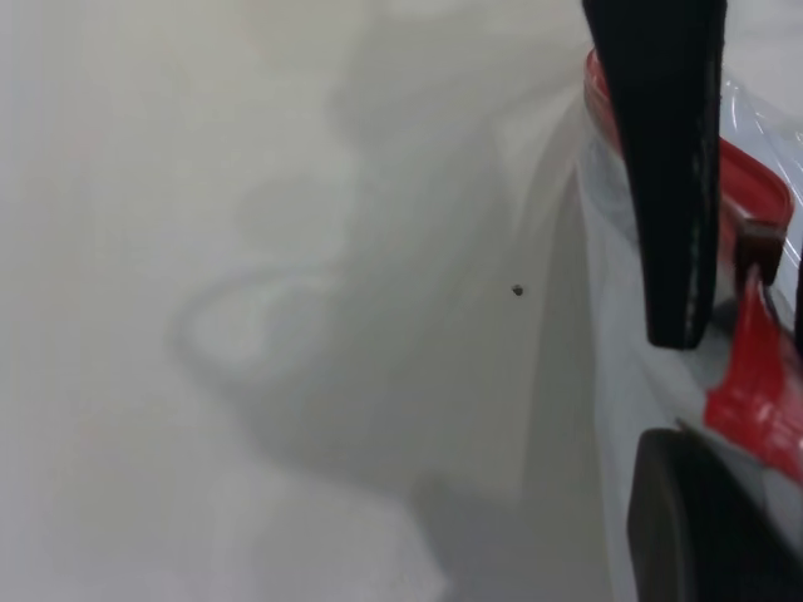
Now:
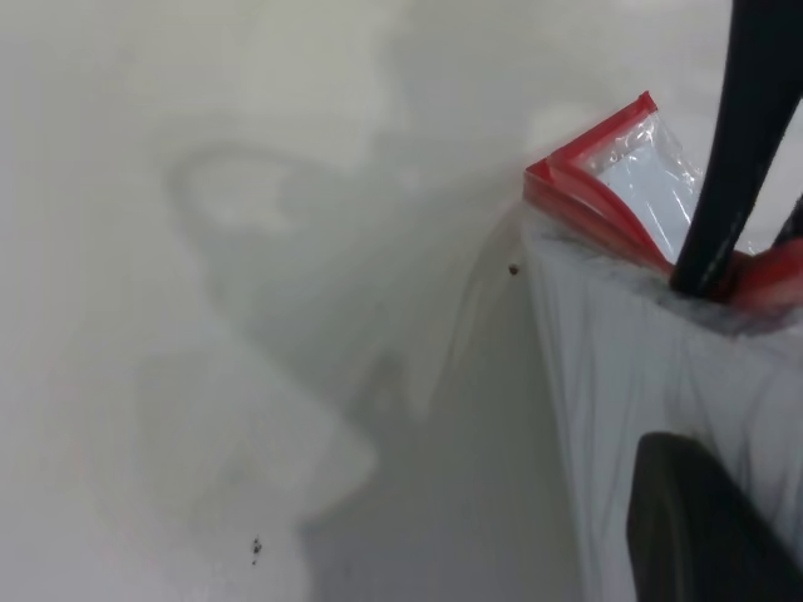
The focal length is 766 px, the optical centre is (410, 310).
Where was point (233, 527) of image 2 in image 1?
out of view
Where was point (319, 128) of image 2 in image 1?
[290, 214]
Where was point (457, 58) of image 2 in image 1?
[405, 95]
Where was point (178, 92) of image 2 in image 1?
[151, 229]
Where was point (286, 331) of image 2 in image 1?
[310, 425]
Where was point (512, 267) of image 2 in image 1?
[516, 288]
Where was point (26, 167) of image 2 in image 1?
[34, 350]
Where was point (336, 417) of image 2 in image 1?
[381, 495]
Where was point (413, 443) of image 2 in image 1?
[464, 497]
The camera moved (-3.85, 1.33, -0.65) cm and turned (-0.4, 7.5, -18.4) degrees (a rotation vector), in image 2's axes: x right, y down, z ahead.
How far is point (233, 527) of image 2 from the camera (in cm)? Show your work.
Same point in image 1: out of view, so can't triangulate
Depth by eye ≈ 24.7 cm
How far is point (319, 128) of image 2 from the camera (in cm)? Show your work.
Same point in image 1: (290, 214)
Lens distortion: small
Corrected for the turn = (290, 214) rotated by (0.4, -7.5, 18.4) degrees = (225, 156)
Shift in x = 225 - 319 = -94 px
Pixels from centre = 225 - 410 = -185 px
Depth = (focal length × move right - pixels from centre × move ahead) / shift = (766 × (-3.85) - (-185) × (-0.65)) / (-94) = (-2949.1 - 120.25) / (-94) = -3069.35 / (-94) = 32.7 cm
